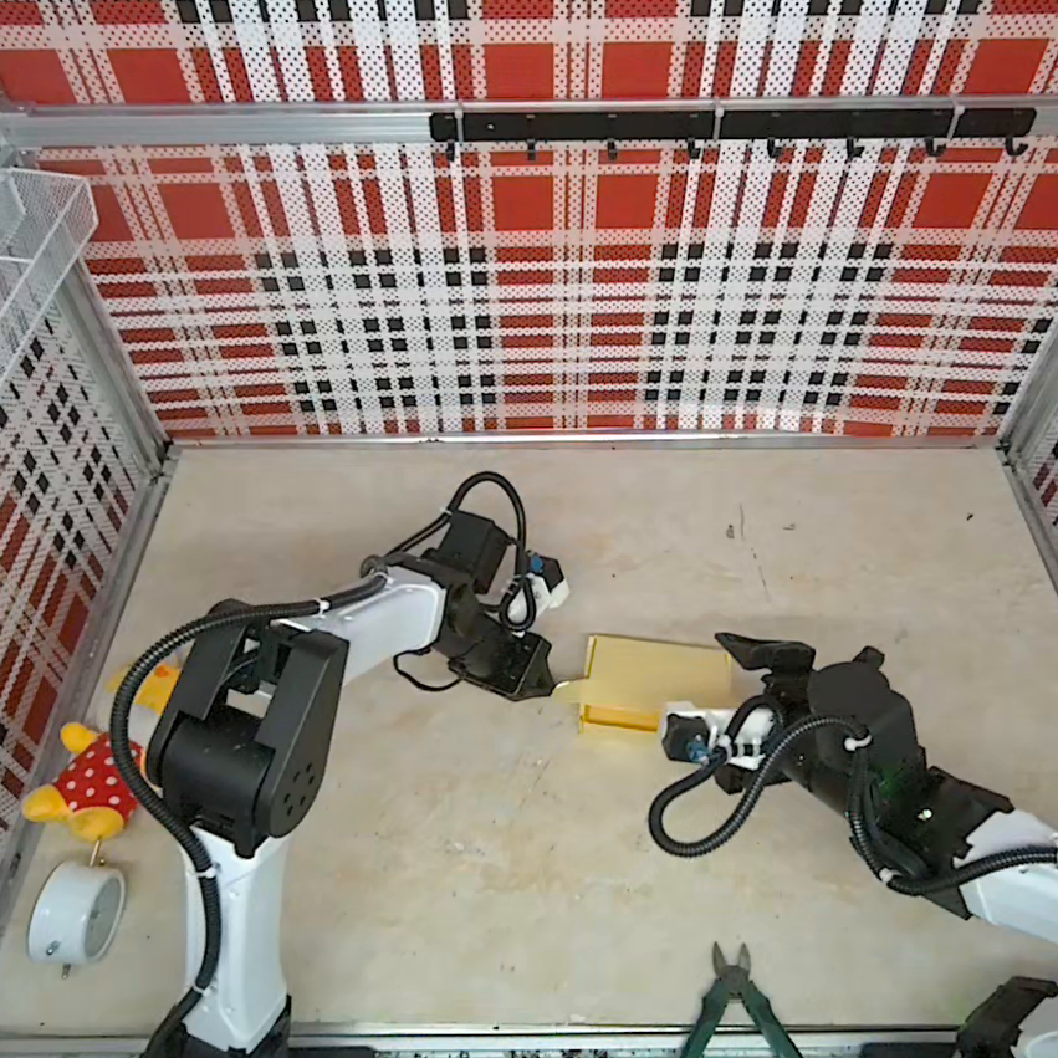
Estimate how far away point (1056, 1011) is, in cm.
63.7
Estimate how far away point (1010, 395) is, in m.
1.214
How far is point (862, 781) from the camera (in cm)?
63.2
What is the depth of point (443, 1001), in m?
0.804
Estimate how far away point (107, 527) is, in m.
1.172
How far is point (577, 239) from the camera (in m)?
1.053
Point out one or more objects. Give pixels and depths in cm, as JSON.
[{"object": "green handled pliers", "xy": [731, 980], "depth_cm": 80.3}, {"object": "white alarm clock", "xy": [77, 913], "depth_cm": 77.8}, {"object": "black hook rail", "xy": [450, 132], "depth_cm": 89.8}]
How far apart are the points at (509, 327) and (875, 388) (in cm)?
50.4
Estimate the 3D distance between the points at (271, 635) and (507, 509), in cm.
37.8
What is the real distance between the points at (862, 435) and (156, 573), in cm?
94.7
